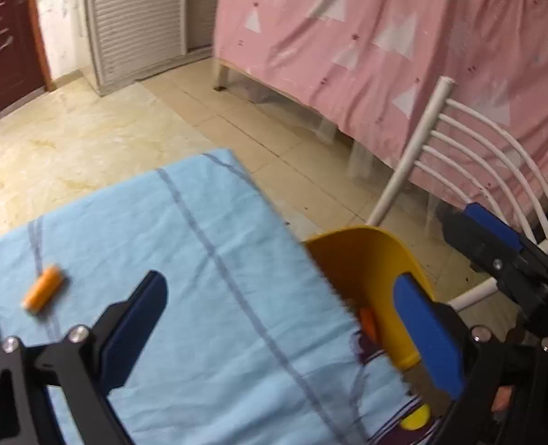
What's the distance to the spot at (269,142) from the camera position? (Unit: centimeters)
150.5 centimeters

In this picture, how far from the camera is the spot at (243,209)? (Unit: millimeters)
275 millimeters

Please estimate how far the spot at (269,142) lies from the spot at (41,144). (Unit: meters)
1.484 meters

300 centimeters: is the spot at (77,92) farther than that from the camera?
No

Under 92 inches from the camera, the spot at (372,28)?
Yes

